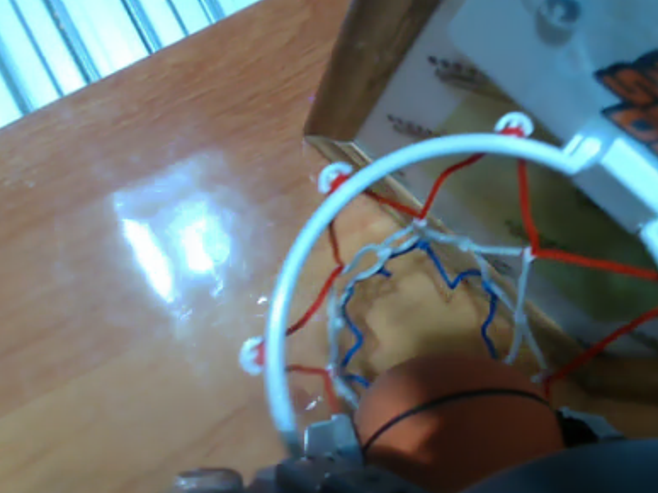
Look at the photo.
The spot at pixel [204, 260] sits 498mm from the camera.
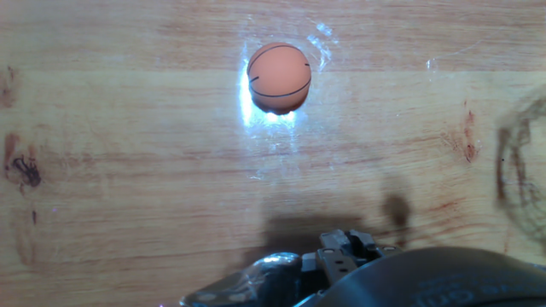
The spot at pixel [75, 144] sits 388mm from the camera.
